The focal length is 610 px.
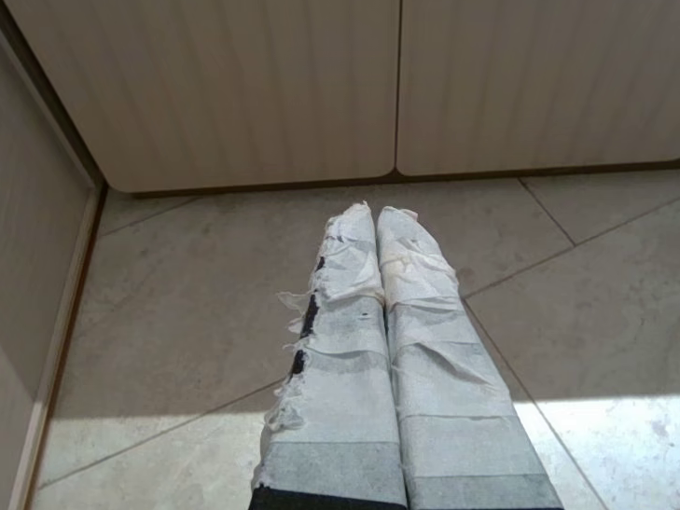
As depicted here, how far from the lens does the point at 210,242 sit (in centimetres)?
90.1

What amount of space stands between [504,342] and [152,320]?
1.562 ft

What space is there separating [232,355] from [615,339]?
0.496 meters

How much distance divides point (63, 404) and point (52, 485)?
0.336 ft

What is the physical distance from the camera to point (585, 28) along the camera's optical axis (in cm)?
68.6

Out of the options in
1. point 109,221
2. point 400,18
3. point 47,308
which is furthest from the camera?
point 109,221

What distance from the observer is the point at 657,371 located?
758mm

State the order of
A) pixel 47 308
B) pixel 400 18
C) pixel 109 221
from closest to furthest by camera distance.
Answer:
pixel 400 18 < pixel 47 308 < pixel 109 221

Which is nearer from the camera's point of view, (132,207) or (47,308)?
(47,308)

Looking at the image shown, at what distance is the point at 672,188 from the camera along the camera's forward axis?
91.4cm

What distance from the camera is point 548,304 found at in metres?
0.818

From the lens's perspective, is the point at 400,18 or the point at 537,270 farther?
the point at 537,270

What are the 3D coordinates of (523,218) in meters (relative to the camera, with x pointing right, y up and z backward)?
(0.268, 0.054, -0.899)

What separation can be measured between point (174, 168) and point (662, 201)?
28.11 inches

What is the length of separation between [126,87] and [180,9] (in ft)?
0.453

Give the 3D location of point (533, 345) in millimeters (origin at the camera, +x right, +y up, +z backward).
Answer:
(248, -117, -787)

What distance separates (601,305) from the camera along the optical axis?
2.666ft

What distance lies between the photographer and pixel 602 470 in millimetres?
696

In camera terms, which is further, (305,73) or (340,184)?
(340,184)

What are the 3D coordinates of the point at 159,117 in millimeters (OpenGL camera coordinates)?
(-233, 178, -776)

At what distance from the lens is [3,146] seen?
2.290ft

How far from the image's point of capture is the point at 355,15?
25.89 inches

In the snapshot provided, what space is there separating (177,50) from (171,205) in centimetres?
31.2
